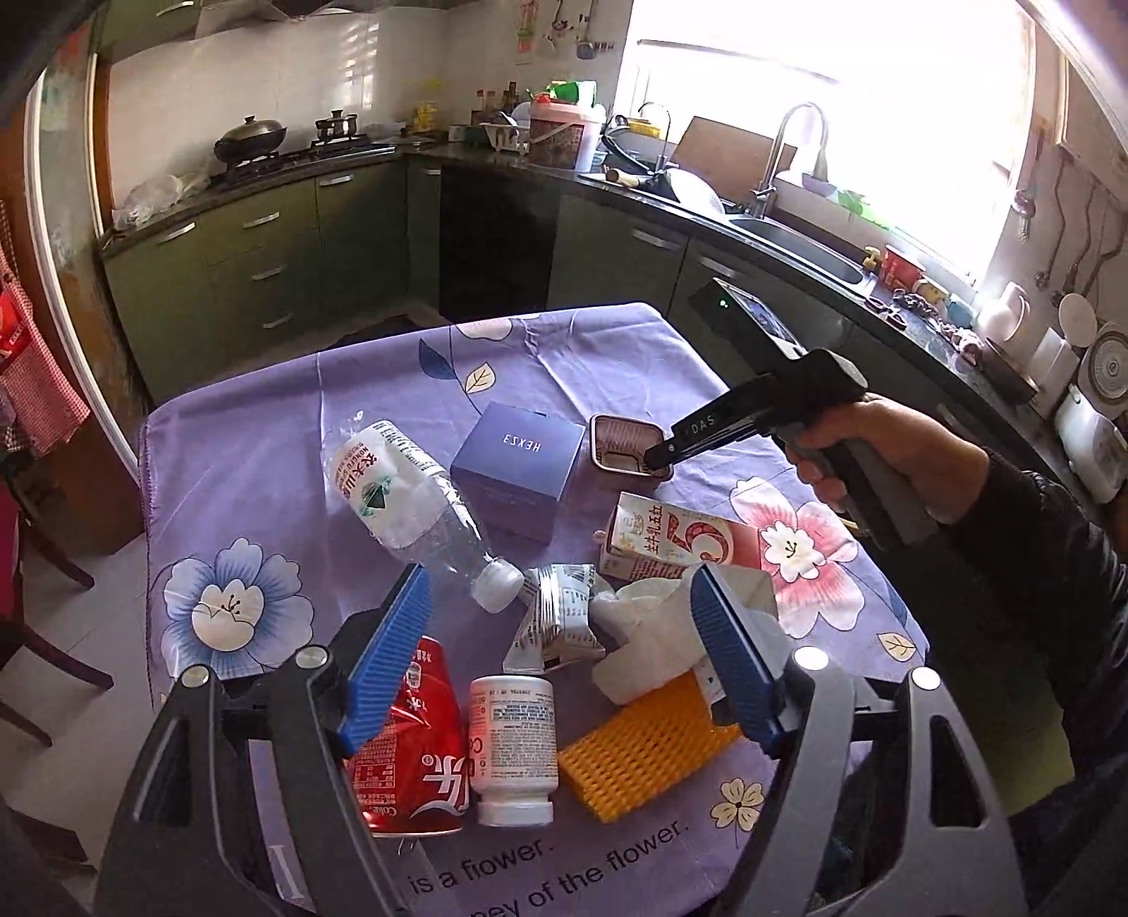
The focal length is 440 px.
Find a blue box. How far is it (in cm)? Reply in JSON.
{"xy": [519, 459], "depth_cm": 29.4}
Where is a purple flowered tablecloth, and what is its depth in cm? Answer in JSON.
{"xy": [268, 452], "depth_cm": 32.9}
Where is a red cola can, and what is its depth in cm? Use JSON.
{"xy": [409, 748], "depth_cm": 15.7}
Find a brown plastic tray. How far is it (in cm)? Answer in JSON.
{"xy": [621, 452], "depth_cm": 35.6}
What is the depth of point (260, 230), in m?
1.116
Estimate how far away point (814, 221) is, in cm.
100.4
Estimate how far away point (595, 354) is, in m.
0.490
